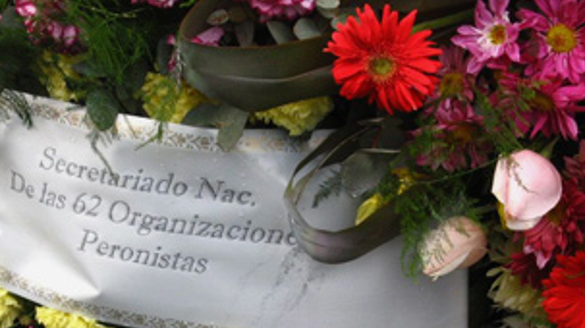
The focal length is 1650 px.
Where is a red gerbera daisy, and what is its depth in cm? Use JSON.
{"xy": [385, 60], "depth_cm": 123.1}
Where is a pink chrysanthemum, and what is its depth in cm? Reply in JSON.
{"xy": [564, 35], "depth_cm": 125.1}
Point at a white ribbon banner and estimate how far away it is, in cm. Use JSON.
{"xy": [190, 242], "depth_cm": 140.1}
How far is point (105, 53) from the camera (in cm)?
136.8
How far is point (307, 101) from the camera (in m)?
1.33
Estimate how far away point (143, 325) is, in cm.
142.1
